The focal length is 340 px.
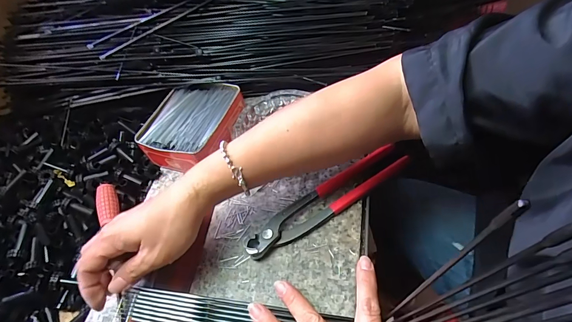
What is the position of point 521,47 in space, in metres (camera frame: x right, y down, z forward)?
(0.154, -0.074, 0.221)

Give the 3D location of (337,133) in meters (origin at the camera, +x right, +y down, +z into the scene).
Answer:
(0.045, -0.023, 0.291)

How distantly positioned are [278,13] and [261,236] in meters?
0.298

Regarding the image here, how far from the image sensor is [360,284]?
0.281 metres

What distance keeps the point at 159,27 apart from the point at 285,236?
0.331 metres

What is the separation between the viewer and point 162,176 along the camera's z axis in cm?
43.1

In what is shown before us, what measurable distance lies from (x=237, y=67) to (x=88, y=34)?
0.726 feet

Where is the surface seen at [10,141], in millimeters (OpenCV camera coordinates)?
(-387, -27, 476)

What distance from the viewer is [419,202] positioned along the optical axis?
0.514 meters

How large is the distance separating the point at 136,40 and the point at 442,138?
1.341ft

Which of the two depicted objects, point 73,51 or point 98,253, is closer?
point 98,253

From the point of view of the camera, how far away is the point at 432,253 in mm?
484

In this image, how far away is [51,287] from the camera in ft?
1.158

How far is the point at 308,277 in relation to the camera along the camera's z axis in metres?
0.319

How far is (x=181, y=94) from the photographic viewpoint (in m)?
0.461

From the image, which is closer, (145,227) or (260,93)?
(145,227)

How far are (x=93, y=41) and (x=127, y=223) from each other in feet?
1.047

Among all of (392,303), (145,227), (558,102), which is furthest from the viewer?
(392,303)

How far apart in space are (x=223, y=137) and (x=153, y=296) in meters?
0.191

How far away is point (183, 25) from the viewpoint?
463 millimetres

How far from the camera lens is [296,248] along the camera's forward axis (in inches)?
13.39

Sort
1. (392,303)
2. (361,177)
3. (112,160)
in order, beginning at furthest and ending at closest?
(392,303) > (112,160) > (361,177)

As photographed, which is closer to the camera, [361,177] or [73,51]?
[361,177]
